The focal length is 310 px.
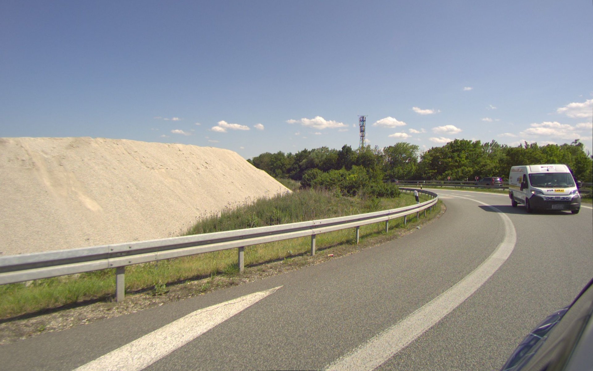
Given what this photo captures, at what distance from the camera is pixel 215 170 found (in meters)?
40.7

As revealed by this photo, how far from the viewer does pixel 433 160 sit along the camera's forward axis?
75415 mm

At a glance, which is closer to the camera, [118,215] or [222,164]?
[118,215]

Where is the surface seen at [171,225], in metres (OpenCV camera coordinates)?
(-10.61, 3.69, 26.80)

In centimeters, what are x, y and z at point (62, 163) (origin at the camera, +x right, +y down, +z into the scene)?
(-1991, -156, 2651)

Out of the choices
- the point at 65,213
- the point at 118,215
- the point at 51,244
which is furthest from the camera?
the point at 118,215

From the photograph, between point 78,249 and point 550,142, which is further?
point 550,142

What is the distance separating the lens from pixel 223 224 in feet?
75.0

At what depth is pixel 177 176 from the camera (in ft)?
112

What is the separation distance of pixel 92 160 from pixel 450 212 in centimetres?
3024

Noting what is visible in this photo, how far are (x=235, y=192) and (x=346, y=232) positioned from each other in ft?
96.5

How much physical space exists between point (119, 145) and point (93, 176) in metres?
7.05

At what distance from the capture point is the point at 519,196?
1820 centimetres

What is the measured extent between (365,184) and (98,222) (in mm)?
28834

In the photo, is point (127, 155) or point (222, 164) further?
point (222, 164)

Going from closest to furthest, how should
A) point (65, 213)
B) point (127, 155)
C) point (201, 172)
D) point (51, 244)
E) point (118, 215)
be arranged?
point (51, 244), point (65, 213), point (118, 215), point (127, 155), point (201, 172)

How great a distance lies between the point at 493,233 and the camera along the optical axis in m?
9.50

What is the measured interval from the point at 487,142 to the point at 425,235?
7381 centimetres

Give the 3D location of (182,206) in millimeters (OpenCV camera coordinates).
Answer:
(-10796, 2312, 30211)

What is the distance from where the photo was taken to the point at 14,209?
68.1 feet

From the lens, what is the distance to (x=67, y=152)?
27.9m

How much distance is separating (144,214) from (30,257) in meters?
8.55

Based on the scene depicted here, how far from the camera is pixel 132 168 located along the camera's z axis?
31.4 m
